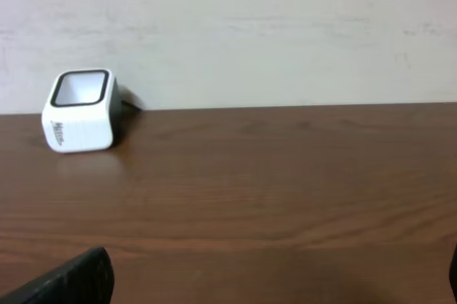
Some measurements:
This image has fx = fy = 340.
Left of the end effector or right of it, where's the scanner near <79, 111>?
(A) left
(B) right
(A)
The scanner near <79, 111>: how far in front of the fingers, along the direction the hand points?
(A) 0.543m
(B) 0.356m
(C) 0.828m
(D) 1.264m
(B)
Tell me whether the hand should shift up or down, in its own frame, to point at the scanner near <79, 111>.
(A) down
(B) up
(A)
